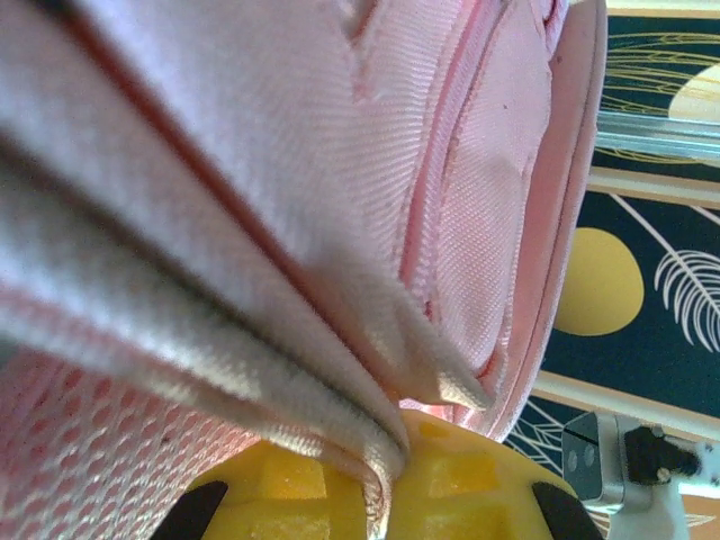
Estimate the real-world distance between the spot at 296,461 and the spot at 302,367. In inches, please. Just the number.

0.7

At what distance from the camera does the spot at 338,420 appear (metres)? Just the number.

0.069

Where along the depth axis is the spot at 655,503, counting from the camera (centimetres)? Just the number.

21.0

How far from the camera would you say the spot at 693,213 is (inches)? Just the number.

27.2

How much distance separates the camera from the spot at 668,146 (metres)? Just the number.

0.699

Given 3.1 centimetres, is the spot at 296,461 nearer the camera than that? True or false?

false

